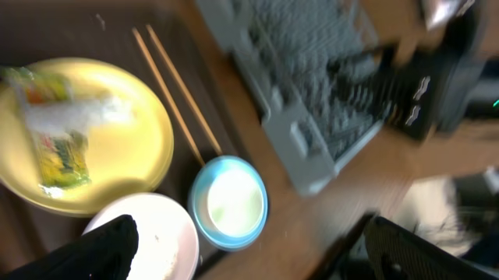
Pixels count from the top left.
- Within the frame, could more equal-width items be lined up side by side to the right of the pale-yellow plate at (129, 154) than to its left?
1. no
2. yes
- 2
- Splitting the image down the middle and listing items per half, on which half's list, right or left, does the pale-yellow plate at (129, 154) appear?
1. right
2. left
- 2
